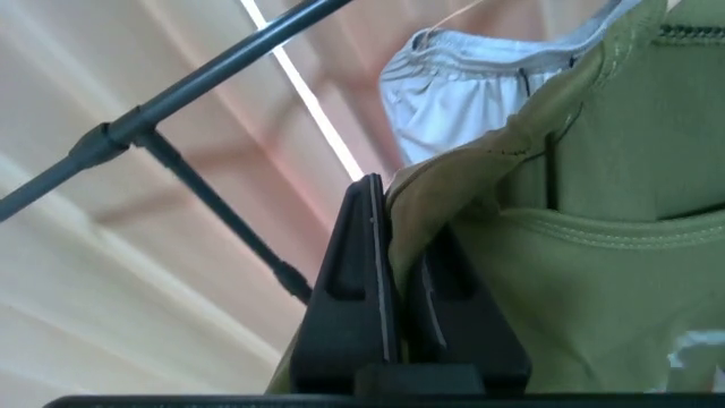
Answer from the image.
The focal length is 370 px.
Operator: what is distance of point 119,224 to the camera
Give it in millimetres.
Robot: approx. 606 millimetres
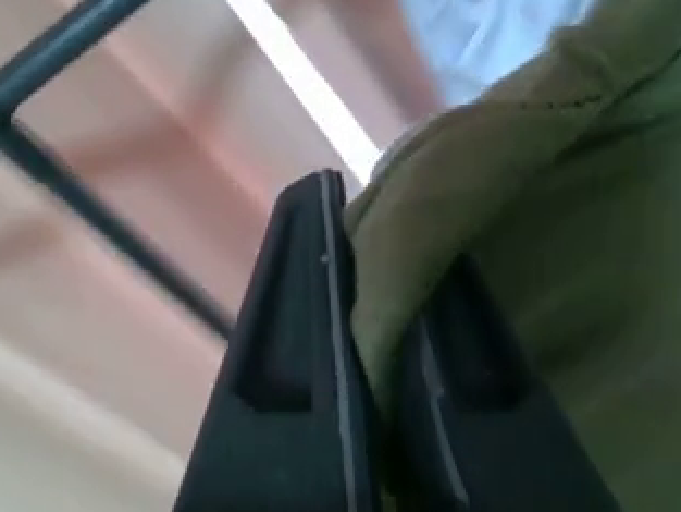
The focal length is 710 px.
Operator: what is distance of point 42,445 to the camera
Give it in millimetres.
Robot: approx. 866 millimetres
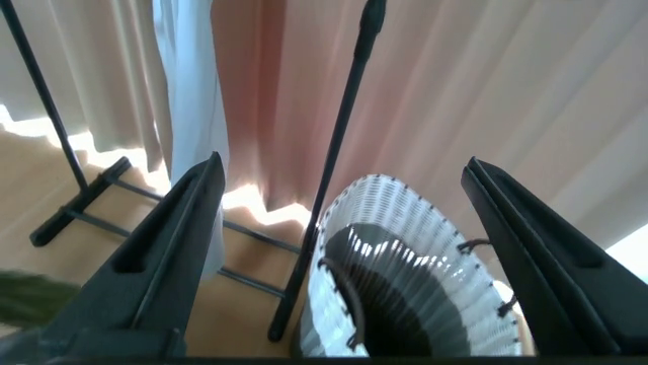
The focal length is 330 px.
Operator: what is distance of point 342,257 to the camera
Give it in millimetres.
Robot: approx. 874 millimetres
